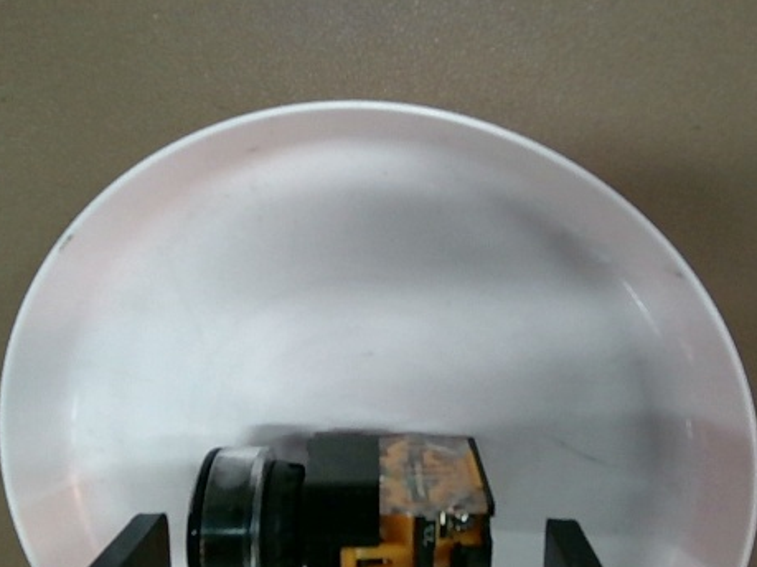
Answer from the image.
**Question:** Tell me the distance from the viewpoint to the orange switch at pixel [353, 523]. Answer in centimeters.
**Answer:** About 13.8 cm.

**Question:** Which way, up or down in its own camera frame, should the end effector shift to point directly at the pale pink plate at pixel [366, 267]?
**Answer:** Up.

**Question:** how to center the jaws on the orange switch at pixel [353, 523]? left or right, up or down, how much
Answer in centimeters.
**Answer:** Left by 0.0 cm, up by 1.5 cm.

